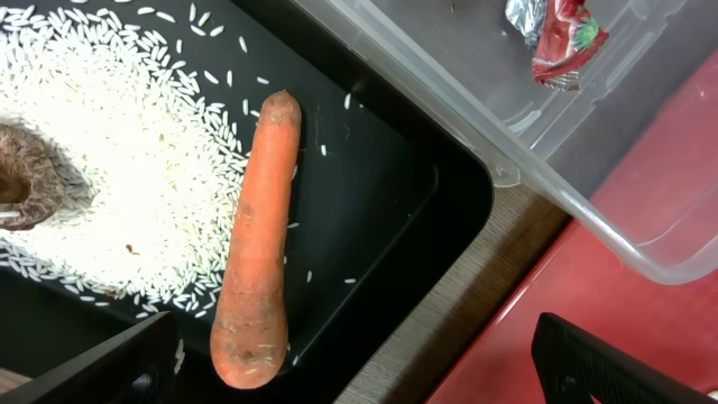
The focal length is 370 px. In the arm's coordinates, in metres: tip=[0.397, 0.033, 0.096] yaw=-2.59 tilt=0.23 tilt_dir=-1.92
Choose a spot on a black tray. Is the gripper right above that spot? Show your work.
Black tray: at (393, 198)
Where the gripper would land: (323, 206)
Error right in the image ≈ 0.038 m
Error up in the image ≈ 0.002 m
Image right, in the arm's axes = (cos(yaw), sin(yaw)) = (cos(-2.59), sin(-2.59)) = (-0.852, -0.524)
Image up, in the arm's axes = (-sin(yaw), cos(yaw)) = (0.524, -0.852)
Move = error right × image right + error up × image up = 0.038 × (-0.852, -0.524) + 0.002 × (0.524, -0.852) = (-0.031, -0.022) m
New position = tip + move = (0.397, 0.033) + (-0.031, -0.022) = (0.366, 0.011) m
Distance to move = √((-0.031)² + (-0.022)²) = 0.038 m
Lined up (within 0.02 m)? 0.038 ≥ 0.02, so no
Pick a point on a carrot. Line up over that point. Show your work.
Carrot: at (248, 341)
Where the gripper would land: (323, 206)
Error right in the image ≈ -0.039 m
Error up in the image ≈ -0.054 m
Image right, in the arm's axes = (cos(yaw), sin(yaw)) = (cos(-2.59), sin(-2.59)) = (-0.852, -0.524)
Image up, in the arm's axes = (-sin(yaw), cos(yaw)) = (0.524, -0.852)
Move = error right × image right + error up × image up = -0.039 × (-0.852, -0.524) + (-0.054) × (0.524, -0.852) = (0.005, 0.066) m
New position = tip + move = (0.397, 0.033) + (0.005, 0.066) = (0.402, 0.099) m
Distance to move = √(0.005² + 0.066²) = 0.066 m
Lined up before the move (within 0.02 m)? 0.066 ≥ 0.02, so no
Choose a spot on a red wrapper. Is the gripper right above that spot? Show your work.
Red wrapper: at (574, 37)
Where the gripper would land: (323, 206)
Error right in the image ≈ 0.108 m
Error up in the image ≈ 0.082 m
Image right, in the arm's axes = (cos(yaw), sin(yaw)) = (cos(-2.59), sin(-2.59)) = (-0.852, -0.524)
Image up, in the arm's axes = (-sin(yaw), cos(yaw)) = (0.524, -0.852)
Move = error right × image right + error up × image up = 0.108 × (-0.852, -0.524) + 0.082 × (0.524, -0.852) = (-0.049, -0.126) m
New position = tip + move = (0.397, 0.033) + (-0.049, -0.126) = (0.348, -0.093) m
Distance to move = √((-0.049)² + (-0.126)²) = 0.135 m
Lined up (within 0.02 m)? 0.135 ≥ 0.02, so no
